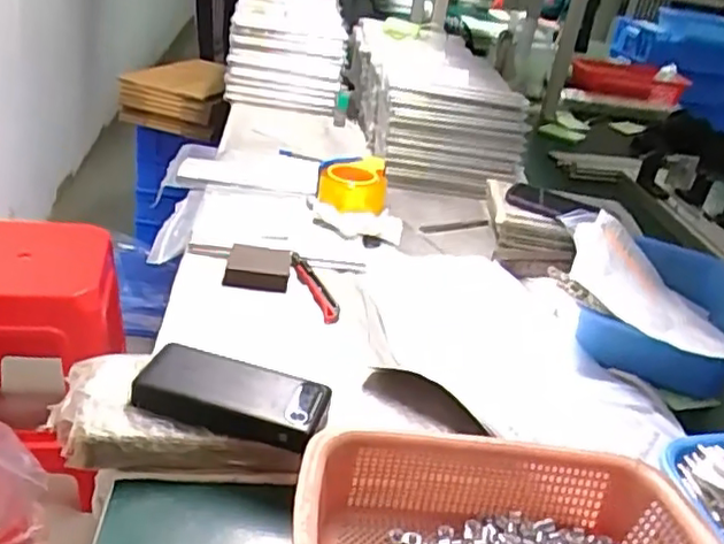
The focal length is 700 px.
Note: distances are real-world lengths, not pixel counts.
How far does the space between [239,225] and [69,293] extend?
42.3cm

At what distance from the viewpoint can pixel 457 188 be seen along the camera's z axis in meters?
1.23

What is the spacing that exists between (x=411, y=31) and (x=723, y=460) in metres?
1.19

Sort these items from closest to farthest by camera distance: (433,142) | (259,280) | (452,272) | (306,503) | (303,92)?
1. (306,503)
2. (259,280)
3. (452,272)
4. (433,142)
5. (303,92)

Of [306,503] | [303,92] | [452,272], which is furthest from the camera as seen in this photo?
[303,92]

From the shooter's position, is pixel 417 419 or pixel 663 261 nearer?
pixel 417 419

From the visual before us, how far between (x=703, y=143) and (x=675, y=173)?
276mm

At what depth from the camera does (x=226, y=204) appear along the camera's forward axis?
1.03 metres

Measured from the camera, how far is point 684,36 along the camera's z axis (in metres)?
2.37

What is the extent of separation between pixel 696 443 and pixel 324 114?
112.8 centimetres

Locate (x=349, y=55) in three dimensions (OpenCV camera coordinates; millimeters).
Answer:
(-27, -476, 1560)

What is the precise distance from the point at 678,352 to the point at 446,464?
0.34 m

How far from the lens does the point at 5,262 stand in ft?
4.16

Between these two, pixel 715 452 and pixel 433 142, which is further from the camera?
pixel 433 142

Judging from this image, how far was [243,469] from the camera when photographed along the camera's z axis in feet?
1.86

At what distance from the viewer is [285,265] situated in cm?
84.6

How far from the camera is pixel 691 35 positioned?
7.703ft

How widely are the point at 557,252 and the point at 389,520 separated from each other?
615mm

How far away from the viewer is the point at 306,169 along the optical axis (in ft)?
3.97

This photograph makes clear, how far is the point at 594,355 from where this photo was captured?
0.83 m

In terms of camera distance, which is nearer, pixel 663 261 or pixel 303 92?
pixel 663 261

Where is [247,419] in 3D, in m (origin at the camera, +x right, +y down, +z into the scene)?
(-0.091, 0.117, 0.557)

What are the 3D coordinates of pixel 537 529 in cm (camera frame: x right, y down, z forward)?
(13.9, 20.4, 55.8)
